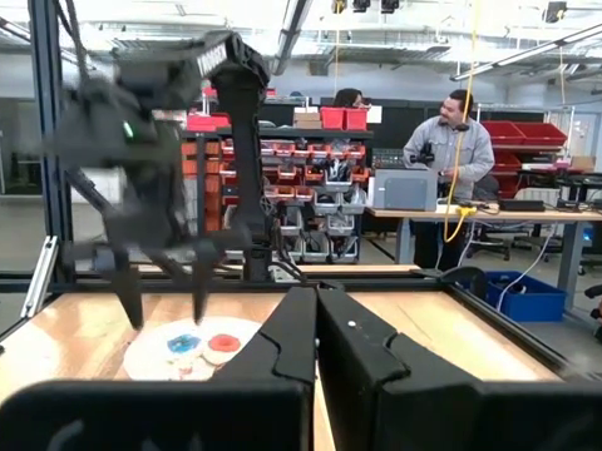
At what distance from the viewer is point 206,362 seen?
1.603 feet

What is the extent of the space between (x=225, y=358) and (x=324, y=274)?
1.359 feet

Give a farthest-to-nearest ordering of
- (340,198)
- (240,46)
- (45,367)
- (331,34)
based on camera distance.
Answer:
(331,34) > (340,198) > (240,46) > (45,367)

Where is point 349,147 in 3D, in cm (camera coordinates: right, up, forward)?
(30.5, 50.3, 262.4)

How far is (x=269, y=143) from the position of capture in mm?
2586

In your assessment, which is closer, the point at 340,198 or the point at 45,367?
the point at 45,367

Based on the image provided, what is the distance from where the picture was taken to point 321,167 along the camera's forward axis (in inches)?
103.52

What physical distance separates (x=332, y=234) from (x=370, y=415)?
2.524 metres

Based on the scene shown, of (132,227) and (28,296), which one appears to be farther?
(28,296)

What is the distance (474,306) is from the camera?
73.4 centimetres

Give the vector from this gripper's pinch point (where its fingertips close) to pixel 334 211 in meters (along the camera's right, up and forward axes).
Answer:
(0.200, 0.109, 2.445)

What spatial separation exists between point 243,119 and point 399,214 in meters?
1.863

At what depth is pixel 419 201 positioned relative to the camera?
8.077ft

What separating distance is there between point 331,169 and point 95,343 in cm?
216.8

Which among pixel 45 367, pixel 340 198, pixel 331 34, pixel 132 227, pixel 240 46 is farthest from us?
pixel 331 34

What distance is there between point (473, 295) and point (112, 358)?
25.04 inches

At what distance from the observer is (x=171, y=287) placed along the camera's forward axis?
0.773m

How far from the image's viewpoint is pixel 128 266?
0.404m

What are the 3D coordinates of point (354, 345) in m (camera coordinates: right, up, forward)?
(0.009, -0.021, 0.071)

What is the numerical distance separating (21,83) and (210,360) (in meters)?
5.703

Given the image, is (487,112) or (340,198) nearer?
(340,198)

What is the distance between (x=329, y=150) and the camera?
2.597 metres

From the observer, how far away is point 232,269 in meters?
0.853

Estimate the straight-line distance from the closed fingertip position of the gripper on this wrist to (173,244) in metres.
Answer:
0.329

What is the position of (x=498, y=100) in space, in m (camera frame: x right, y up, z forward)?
(2.507, 1.591, 5.306)

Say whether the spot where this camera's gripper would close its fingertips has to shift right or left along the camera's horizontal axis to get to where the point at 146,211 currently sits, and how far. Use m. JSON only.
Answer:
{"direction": "left", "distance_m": 0.156}

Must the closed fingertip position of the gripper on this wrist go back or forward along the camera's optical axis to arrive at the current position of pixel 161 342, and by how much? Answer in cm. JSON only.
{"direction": "forward", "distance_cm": 42.0}
